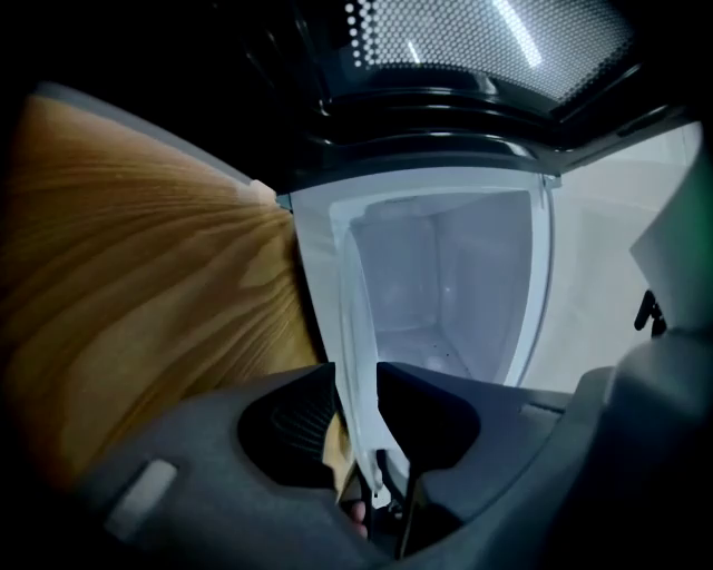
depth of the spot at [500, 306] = 16.3 cm
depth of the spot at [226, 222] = 7.1 cm
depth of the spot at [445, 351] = 30.2 cm
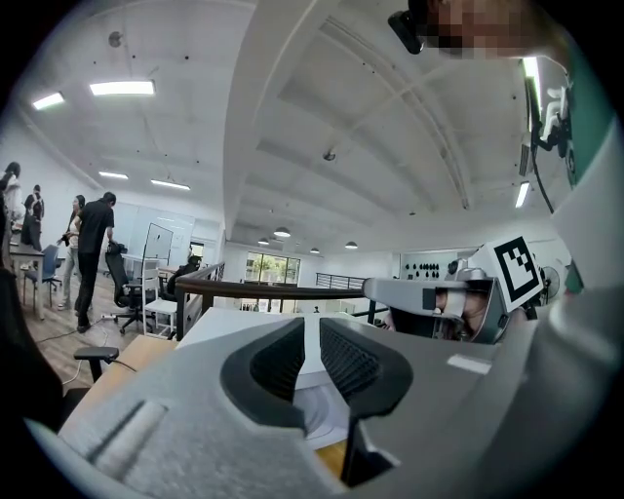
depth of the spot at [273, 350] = 7.0 cm
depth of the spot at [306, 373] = 15.9 cm
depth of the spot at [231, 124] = 87.3 cm
